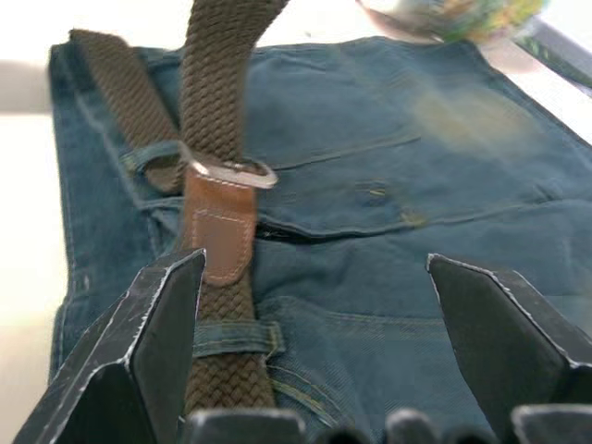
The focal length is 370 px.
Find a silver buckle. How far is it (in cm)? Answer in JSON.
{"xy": [210, 166], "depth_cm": 18.1}
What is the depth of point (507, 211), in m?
0.27
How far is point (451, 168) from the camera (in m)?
0.29
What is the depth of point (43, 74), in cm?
24.4
